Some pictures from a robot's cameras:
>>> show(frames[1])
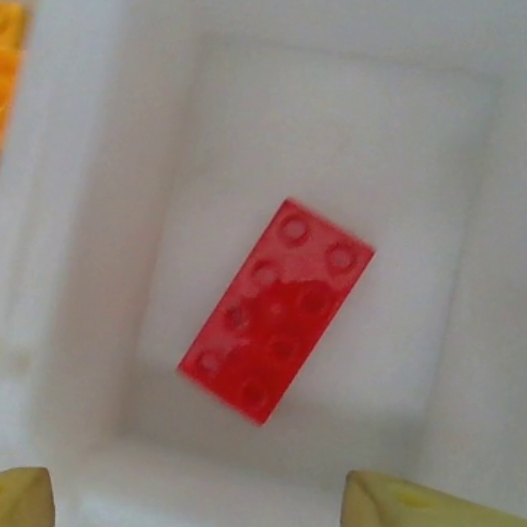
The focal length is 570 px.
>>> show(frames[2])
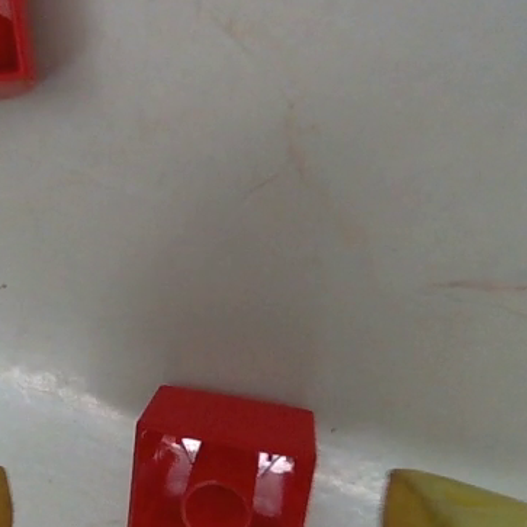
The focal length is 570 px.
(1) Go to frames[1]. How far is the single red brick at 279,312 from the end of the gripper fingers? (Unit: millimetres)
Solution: 85 mm
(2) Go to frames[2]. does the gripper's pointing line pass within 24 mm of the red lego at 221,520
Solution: yes
